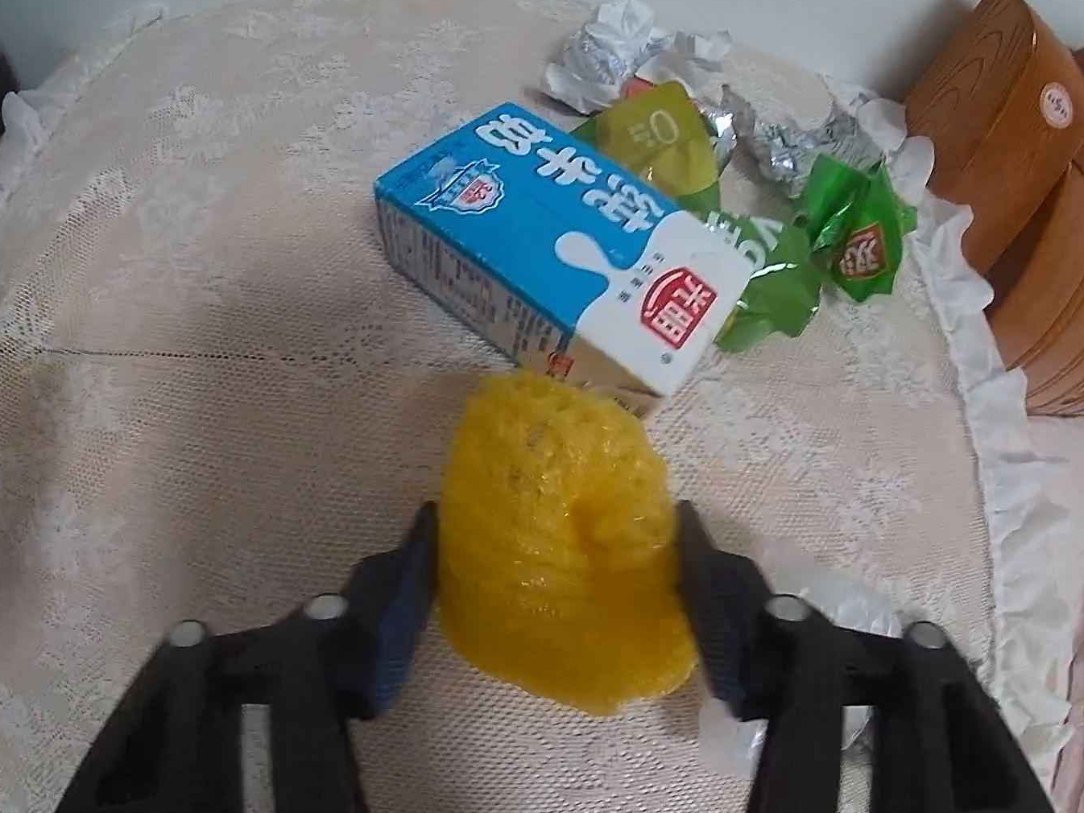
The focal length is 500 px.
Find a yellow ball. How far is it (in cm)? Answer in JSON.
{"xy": [558, 558], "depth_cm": 9.4}
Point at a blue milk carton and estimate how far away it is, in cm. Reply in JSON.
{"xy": [554, 253], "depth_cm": 13.0}
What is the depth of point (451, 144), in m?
0.141
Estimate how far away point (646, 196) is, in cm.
14.6
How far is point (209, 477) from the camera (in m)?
0.126
